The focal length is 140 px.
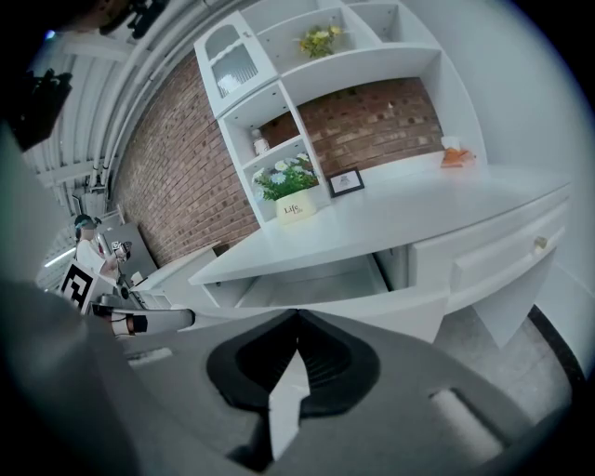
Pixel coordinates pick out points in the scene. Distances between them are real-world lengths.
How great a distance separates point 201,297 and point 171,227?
0.923 m

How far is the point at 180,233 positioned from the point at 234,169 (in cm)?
90.6

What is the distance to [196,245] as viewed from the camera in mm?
1142

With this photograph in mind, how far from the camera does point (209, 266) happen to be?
0.958ft

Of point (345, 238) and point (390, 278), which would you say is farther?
point (390, 278)

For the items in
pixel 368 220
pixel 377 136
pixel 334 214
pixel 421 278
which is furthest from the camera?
pixel 377 136

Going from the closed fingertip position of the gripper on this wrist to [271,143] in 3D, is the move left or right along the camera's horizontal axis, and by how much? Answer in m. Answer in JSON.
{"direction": "left", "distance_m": 0.147}

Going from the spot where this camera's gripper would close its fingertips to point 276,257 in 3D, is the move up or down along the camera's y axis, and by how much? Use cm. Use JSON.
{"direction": "up", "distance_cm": 2.5}

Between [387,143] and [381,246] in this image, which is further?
[387,143]

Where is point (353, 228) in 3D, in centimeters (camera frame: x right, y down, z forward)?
(8.1, -1.4, 19.7)

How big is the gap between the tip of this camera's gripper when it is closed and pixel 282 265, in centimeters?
7.7

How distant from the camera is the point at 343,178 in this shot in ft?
2.019

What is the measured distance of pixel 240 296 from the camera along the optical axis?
365mm

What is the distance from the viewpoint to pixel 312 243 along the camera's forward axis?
0.663 feet

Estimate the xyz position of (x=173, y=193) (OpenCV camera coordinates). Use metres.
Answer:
(-1.131, -0.400, 0.988)

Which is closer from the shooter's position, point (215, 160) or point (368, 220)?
point (368, 220)

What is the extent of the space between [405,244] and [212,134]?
3.859 ft

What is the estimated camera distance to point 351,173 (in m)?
0.601

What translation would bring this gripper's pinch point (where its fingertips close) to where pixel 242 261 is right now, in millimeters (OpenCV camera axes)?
(-95, -10, 135)

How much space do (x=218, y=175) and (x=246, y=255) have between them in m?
0.868

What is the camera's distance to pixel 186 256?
1.035m

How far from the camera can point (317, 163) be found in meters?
0.451

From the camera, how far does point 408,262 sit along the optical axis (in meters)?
0.142

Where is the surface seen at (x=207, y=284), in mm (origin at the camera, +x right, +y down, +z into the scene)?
(-210, 107, 284)

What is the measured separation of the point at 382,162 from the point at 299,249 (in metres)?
0.750

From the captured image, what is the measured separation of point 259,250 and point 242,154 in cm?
47.7

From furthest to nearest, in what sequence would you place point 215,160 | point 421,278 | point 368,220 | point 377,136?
point 215,160, point 377,136, point 368,220, point 421,278
